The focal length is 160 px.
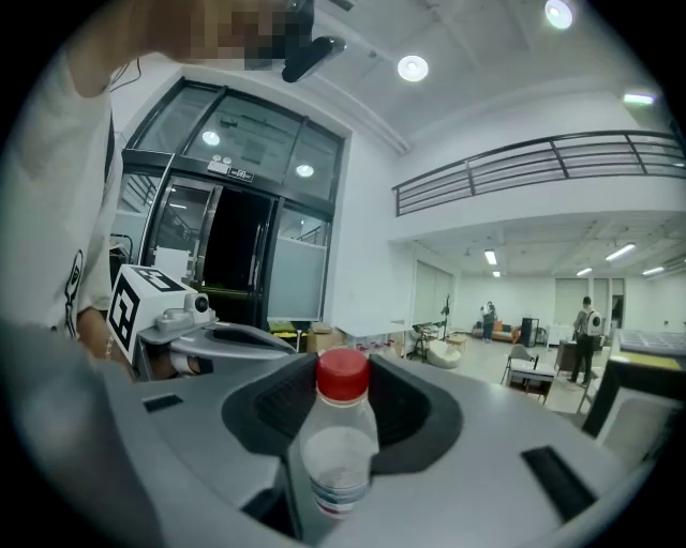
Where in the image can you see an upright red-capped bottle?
(341, 451)

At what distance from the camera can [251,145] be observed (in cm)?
189.6

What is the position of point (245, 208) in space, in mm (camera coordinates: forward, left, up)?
(2066, 1502, 1014)

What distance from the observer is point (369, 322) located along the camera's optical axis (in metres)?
2.913

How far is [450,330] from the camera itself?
18.803 ft

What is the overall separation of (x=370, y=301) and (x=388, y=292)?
0.557m

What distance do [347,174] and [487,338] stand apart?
7.283 metres

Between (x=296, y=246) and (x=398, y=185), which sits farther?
(x=398, y=185)

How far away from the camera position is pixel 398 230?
303.9 centimetres

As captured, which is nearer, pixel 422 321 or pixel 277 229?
pixel 277 229

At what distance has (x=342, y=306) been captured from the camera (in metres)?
2.575

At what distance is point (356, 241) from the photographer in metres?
2.744

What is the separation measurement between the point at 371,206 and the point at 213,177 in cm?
263.6

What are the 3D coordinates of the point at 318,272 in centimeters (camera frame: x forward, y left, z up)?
(269.8, 47.3, 6.0)

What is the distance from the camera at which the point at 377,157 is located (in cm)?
310.3

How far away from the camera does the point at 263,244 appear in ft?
7.054

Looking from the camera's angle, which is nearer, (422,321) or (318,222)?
(318,222)

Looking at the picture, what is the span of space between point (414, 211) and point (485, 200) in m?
1.297
